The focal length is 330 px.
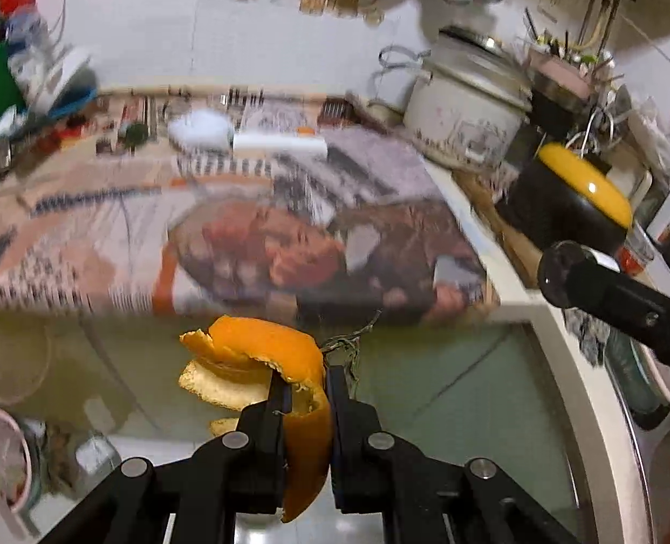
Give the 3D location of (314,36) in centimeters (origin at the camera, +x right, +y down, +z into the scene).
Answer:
(-3.4, -51.5, 59.2)

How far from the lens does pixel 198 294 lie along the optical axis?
0.30 metres

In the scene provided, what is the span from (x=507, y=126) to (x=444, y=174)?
17.1cm

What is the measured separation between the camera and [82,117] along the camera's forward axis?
0.50 metres

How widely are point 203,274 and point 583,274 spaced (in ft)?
1.03

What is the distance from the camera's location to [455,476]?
6.6 cm

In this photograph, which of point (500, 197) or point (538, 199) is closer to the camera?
point (538, 199)

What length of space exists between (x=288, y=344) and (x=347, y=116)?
0.72 m

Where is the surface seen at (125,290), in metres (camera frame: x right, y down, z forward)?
(-0.204, 0.015, 0.281)

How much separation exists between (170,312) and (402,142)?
1.899 feet

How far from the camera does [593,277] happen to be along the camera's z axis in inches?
3.56

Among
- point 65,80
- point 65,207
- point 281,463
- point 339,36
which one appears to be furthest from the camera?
point 339,36

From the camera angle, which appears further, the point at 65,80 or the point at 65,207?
the point at 65,80

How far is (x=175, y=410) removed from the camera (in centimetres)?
58.0

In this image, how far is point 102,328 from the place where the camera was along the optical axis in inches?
13.12

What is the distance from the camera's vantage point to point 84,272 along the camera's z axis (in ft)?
0.91

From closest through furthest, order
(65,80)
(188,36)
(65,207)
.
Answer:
1. (65,207)
2. (65,80)
3. (188,36)

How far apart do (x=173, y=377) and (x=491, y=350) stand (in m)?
0.56

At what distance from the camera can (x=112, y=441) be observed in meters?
0.73

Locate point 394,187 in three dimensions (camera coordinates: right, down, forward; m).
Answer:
(0.097, -0.137, 0.524)

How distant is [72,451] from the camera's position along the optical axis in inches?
24.16

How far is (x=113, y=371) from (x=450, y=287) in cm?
51.1

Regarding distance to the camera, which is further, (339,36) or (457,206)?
(339,36)
